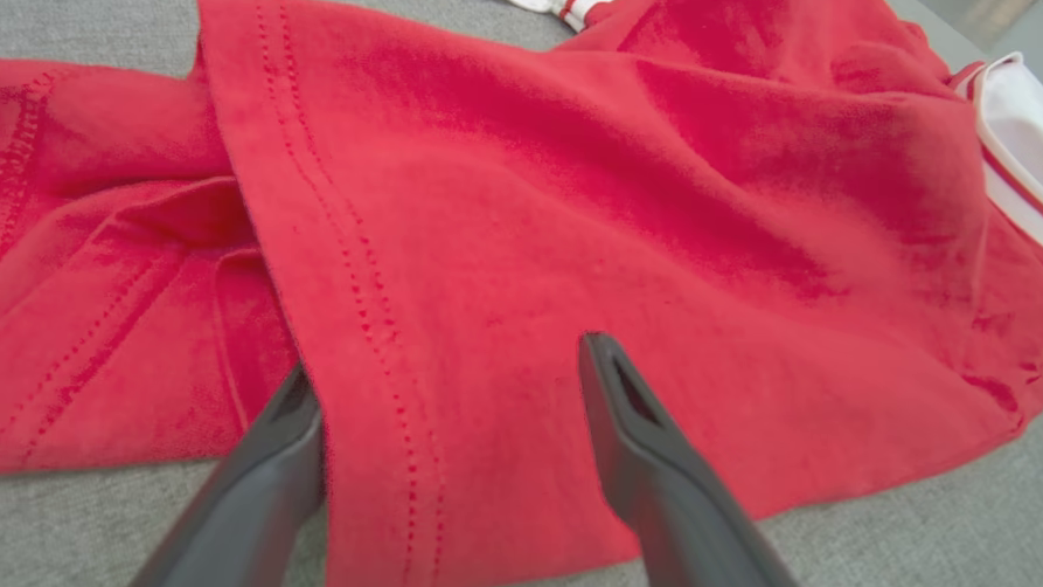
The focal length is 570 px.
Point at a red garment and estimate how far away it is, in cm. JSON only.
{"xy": [689, 184], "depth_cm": 14.2}
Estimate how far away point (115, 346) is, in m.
0.107
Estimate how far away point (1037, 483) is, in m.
0.175
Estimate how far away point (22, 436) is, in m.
0.095
